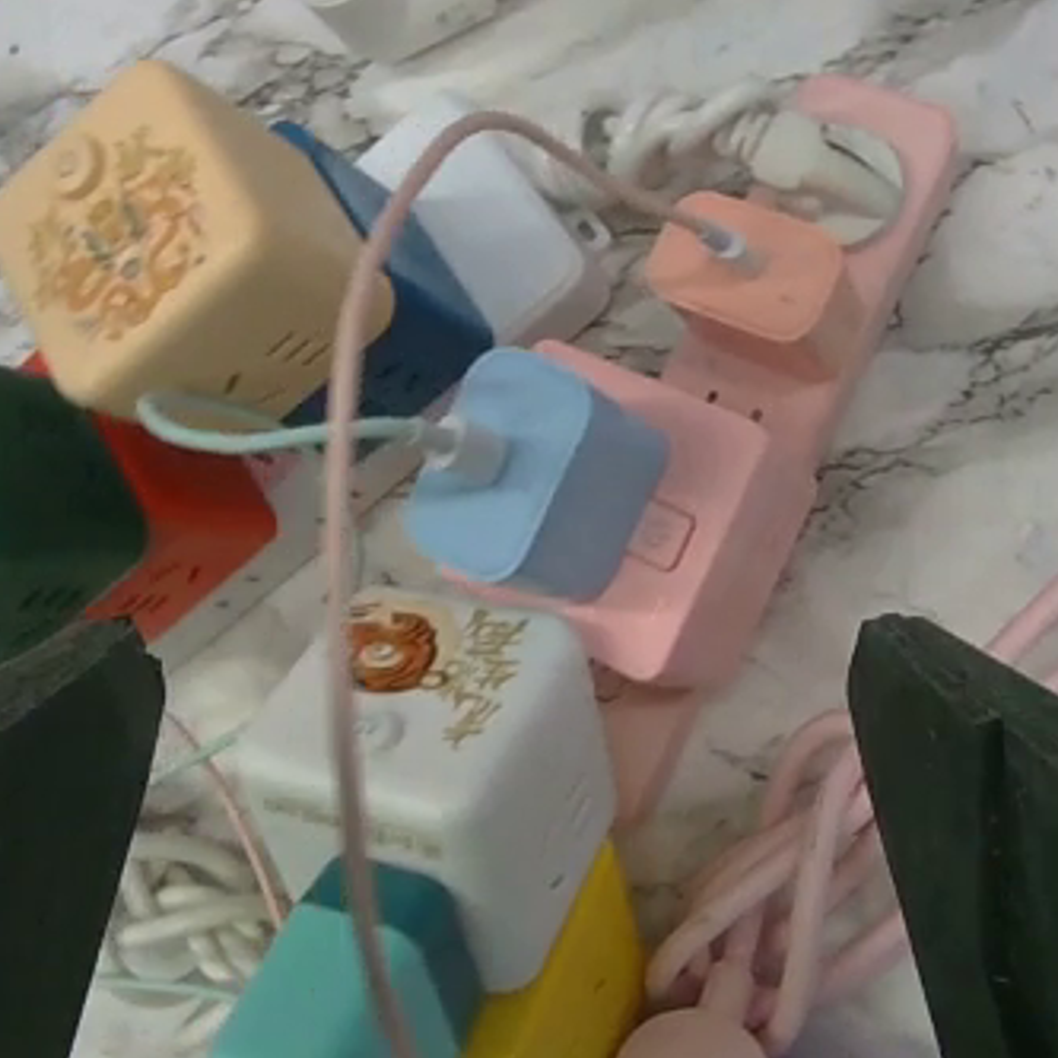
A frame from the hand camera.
Query: Taking the camera as the origin, where is the white plastic cube adapter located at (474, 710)? Express it as x, y, z in mm along x right, y down, z forward.
Result: -14, 42, 235
Query: Give three numbers, x, y, z, in mm: the position of the yellow cube socket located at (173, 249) relative to the camera, with axes x right, y down, z forward.
Result: -73, -46, 241
